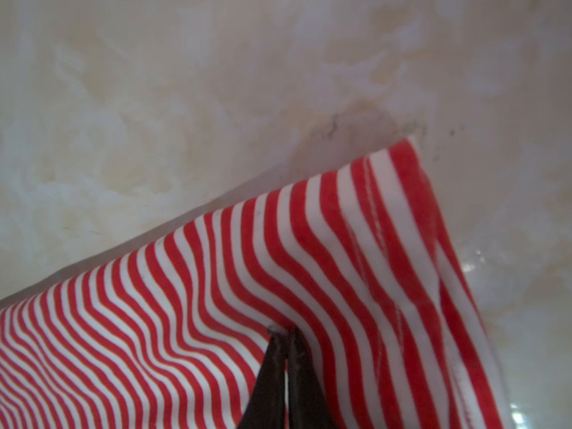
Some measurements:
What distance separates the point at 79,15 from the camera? 8.7 cm.
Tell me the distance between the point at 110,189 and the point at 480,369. 14.8 cm.
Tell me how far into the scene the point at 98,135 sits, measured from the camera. 9.8 cm.
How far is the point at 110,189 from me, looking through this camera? 10.3 cm.
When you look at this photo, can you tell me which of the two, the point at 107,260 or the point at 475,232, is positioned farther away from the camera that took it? The point at 107,260.
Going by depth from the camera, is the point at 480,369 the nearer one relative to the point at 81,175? Yes.
